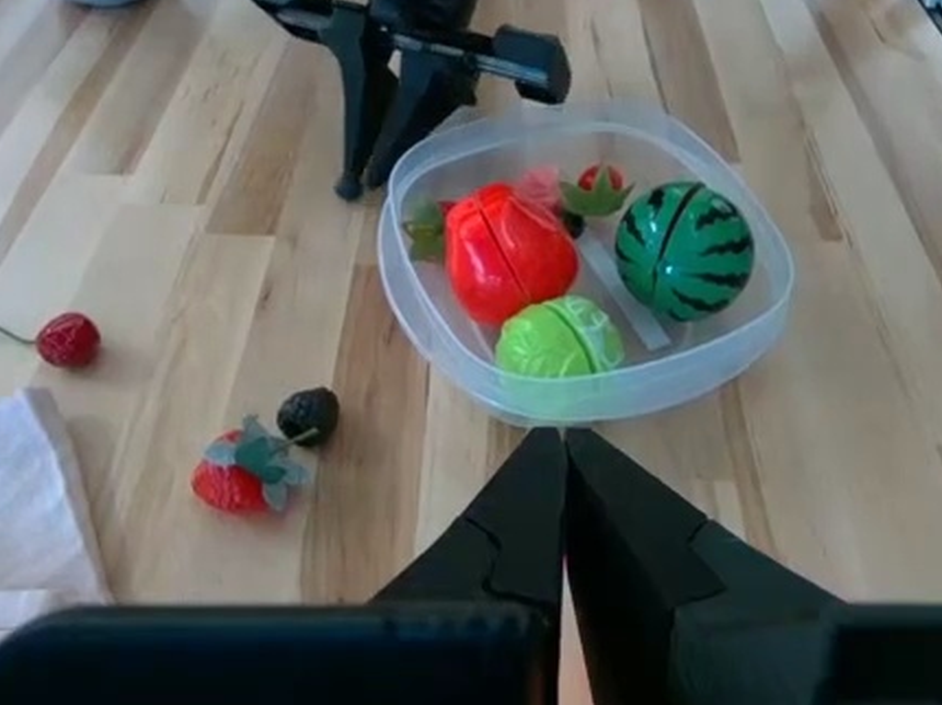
Counting pixel columns from the left edge, does the striped melon at [686, 255] come after the middle column? Format: JSON Answer: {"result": "yes"}
After the wrist spins the camera 180 degrees about its viewing axis, where does the striped melon at [686, 255] appear, right or left? Format: JSON Answer: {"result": "left"}
